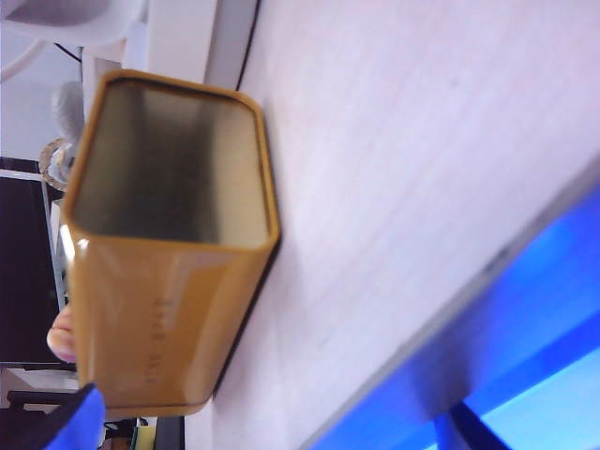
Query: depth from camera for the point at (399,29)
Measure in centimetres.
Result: The depth is 7.8 cm.
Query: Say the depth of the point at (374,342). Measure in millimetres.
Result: The depth is 75 mm.
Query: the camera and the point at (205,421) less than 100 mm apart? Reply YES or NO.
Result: NO
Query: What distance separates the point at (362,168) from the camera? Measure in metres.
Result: The camera is 0.086 m from the point at (362,168).
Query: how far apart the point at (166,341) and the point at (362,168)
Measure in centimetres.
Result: They're about 10.8 cm apart.
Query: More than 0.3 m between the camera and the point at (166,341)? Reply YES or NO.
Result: NO
